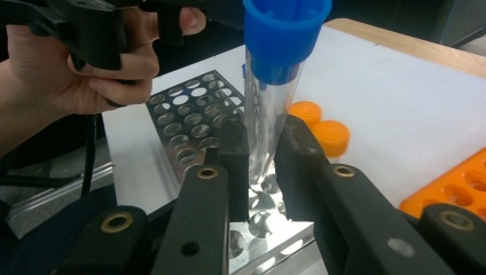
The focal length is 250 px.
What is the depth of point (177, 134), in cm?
24.7
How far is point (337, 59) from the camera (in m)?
0.445
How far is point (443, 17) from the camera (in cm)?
123.1
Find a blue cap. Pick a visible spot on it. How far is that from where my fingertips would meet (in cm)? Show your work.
Where the fingertips would meet: at (262, 151), depth ≈ 11.2 cm
Blue cap: at (285, 42), depth ≈ 4.7 cm
Ahead = object depth − fingertip depth = 4.7 − 11.2 = -6.5 cm
Right of the fingertips ≈ -0.1 cm
Down from the fingertips ≈ -2.4 cm
Distance = √(ahead² + right² + down²) = √((-6.5)² + (-0.1)² + (-2.4)²) = 6.9 cm
